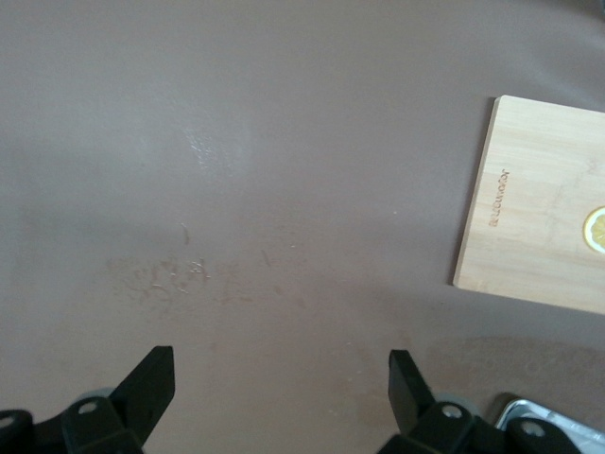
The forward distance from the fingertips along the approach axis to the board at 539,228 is 29.3cm.
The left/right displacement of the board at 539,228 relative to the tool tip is 30.1cm to the right.
